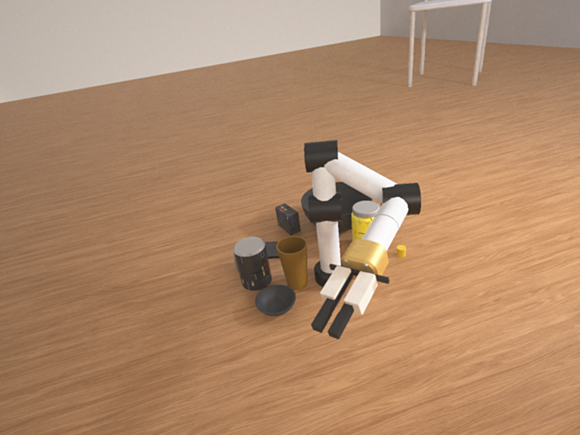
**Question:** How far is the spot at [534, 385] to the box at pixel [288, 219]?
(A) 44.8 inches
(B) 24.9 inches
**Answer:** (B)

**Question:** How far from the camera would you say the can at pixel [252, 263] is?
(A) 103.5 inches
(B) 189.5 inches
(C) 30.8 inches
(D) 56.5 inches
**Answer:** (C)

**Question:** What depth would a depth sensor at the camera report for the bowl at pixel [275, 300]?
(A) 90.8 inches
(B) 31.1 inches
(C) 155.3 inches
(D) 53.1 inches
**Answer:** (B)

**Question:** Give the depth of the cup at pixel [293, 261] relative to the camera.
(A) 29.9 inches
(B) 19.7 inches
**Answer:** (A)

